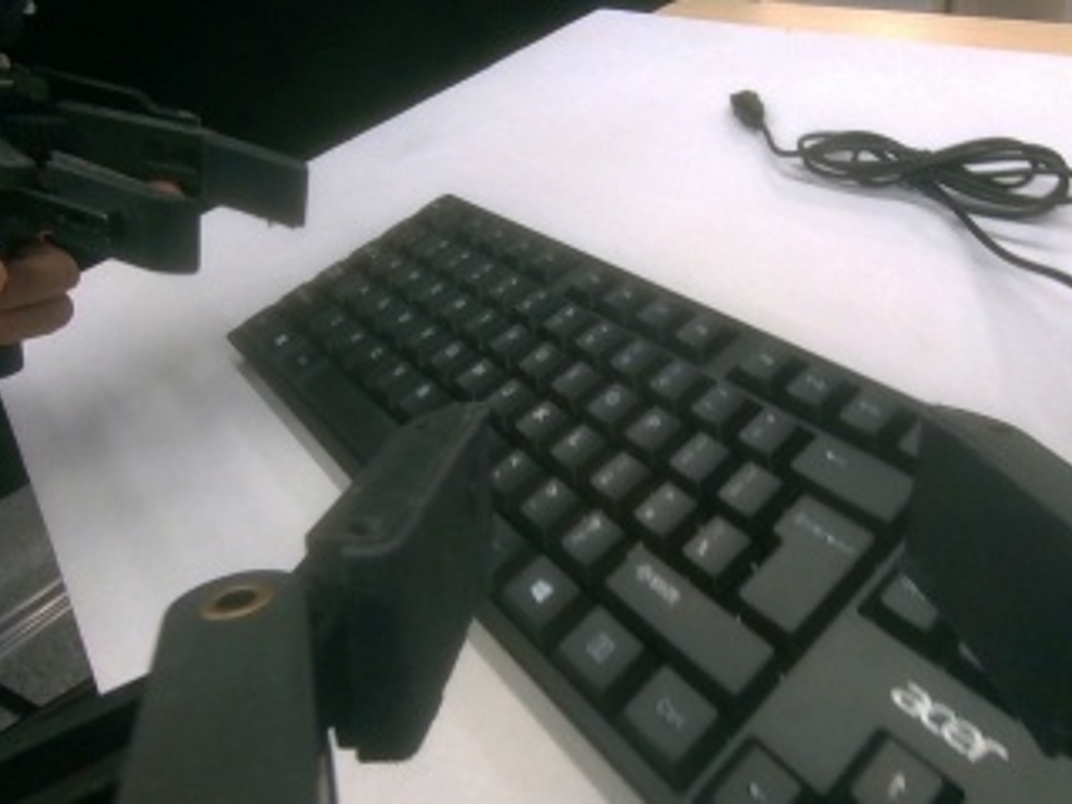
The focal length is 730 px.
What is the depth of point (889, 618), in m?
0.163
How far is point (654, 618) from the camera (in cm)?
17.6
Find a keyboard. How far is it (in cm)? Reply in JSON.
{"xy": [708, 611], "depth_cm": 17.4}
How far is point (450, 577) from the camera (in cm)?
8.2
